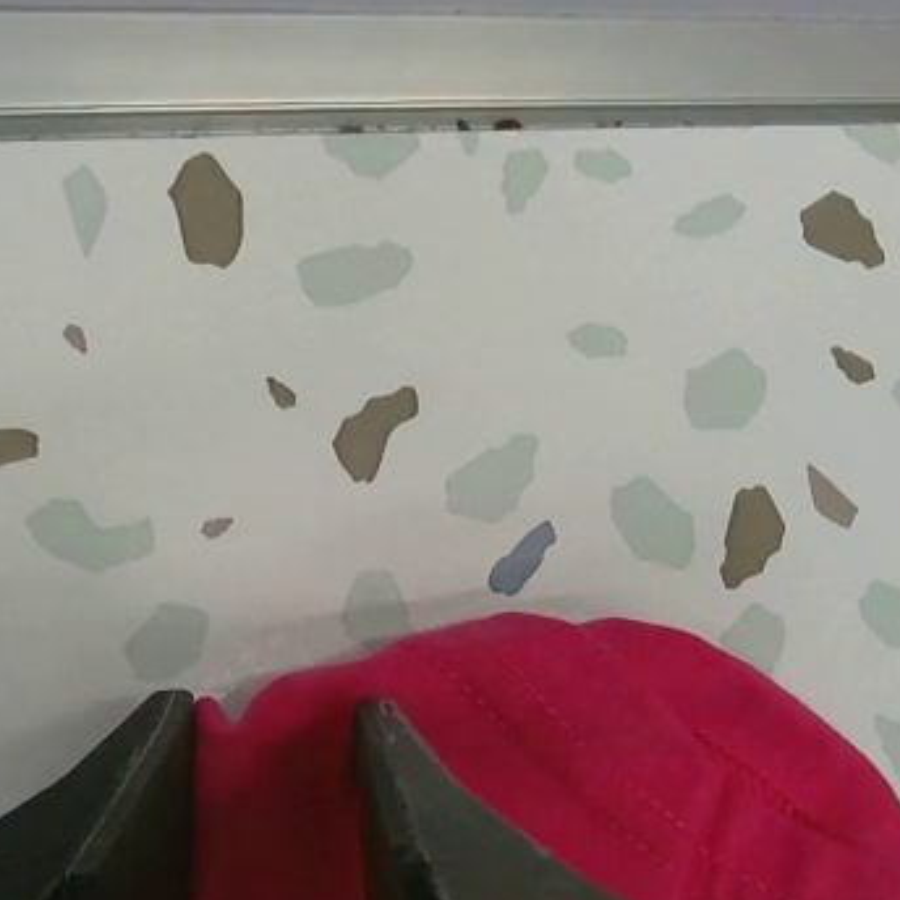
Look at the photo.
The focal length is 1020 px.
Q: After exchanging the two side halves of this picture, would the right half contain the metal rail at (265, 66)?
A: Yes
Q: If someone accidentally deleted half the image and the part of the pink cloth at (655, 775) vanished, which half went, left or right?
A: Right
